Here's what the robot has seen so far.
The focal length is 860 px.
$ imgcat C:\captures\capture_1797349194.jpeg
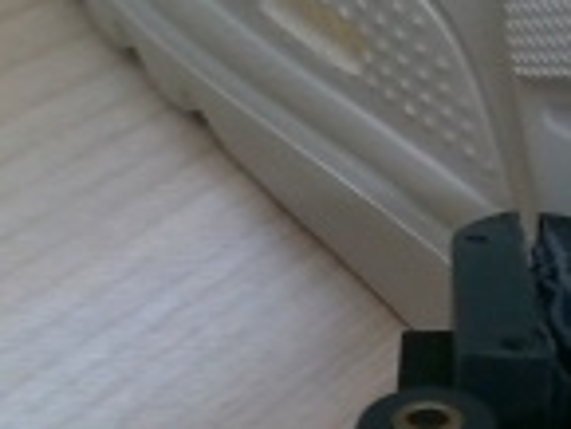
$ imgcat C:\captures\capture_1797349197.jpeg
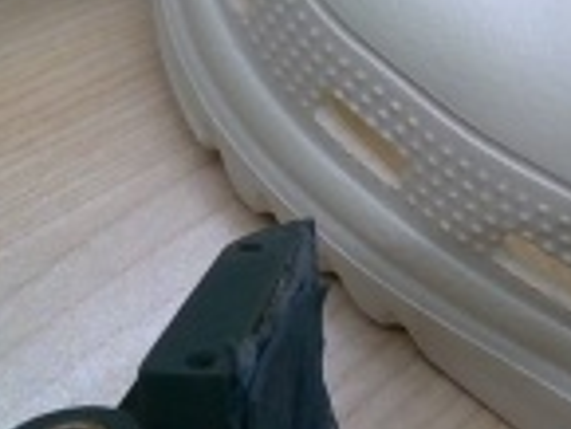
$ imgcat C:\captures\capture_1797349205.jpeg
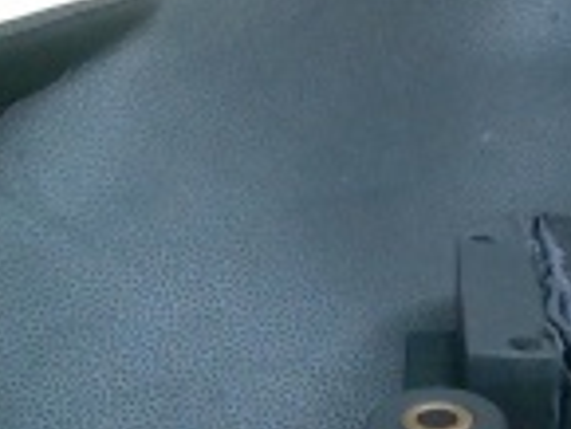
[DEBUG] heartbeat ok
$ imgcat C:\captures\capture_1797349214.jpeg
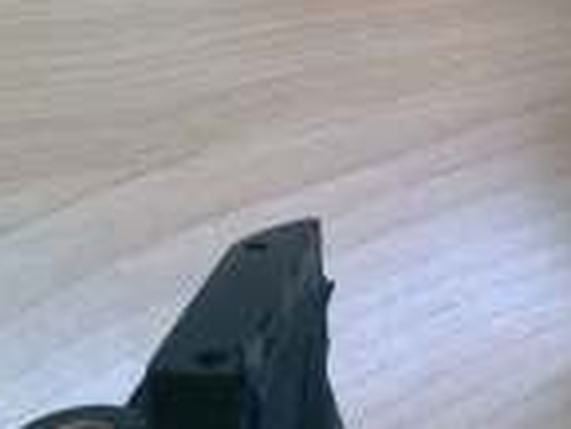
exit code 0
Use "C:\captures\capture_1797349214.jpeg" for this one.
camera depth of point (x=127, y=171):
16.5 cm.
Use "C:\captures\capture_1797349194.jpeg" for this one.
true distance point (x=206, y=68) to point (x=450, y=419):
8.7 cm.
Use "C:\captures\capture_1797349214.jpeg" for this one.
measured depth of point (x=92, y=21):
18.0 cm.
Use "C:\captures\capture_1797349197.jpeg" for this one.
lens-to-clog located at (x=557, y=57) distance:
11.4 cm.
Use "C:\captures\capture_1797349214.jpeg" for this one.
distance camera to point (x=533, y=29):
19.5 cm.
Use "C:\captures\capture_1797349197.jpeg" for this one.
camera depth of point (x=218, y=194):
16.8 cm.
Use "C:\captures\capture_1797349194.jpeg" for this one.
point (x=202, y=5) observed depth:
13.7 cm.
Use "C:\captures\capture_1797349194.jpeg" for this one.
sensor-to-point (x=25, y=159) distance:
15.4 cm.
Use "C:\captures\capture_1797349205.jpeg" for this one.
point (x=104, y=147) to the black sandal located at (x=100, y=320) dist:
2.5 cm.
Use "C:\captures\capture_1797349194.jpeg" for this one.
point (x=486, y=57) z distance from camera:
10.5 cm.
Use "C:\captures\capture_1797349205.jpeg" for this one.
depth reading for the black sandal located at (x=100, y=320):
10.7 cm.
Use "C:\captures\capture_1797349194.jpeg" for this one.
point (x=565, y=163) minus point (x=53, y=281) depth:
-6.1 cm.
